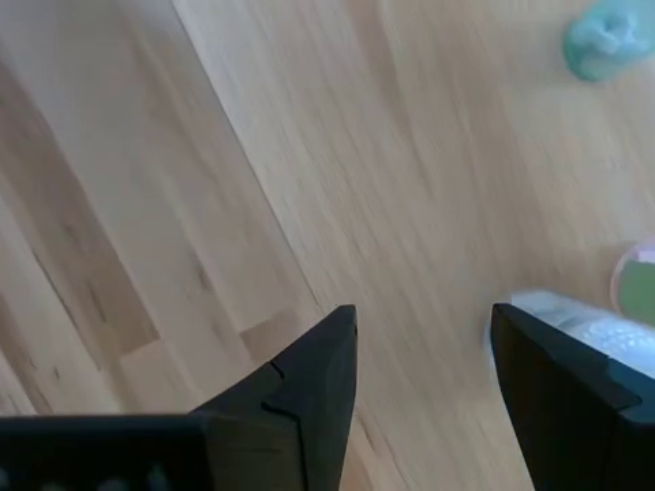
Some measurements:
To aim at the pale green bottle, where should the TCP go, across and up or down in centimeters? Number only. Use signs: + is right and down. [5.5, -7.0]
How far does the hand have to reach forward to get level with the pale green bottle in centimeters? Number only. 4.0
